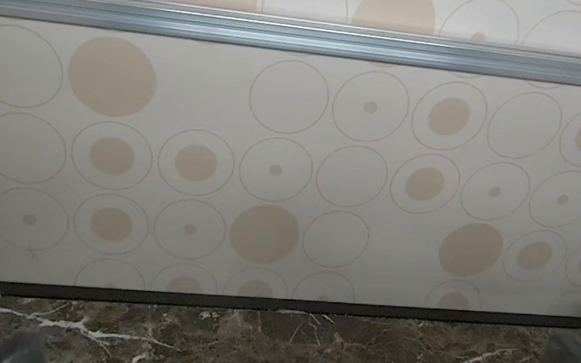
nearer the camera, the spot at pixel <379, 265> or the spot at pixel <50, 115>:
the spot at pixel <50, 115>
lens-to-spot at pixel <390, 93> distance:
0.643 m
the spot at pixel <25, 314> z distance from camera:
0.720 m
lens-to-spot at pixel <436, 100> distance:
0.654 m
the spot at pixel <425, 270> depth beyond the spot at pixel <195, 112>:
0.206 m
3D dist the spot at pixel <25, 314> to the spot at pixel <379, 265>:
0.520 m
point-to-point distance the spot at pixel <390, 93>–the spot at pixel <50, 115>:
0.439 m
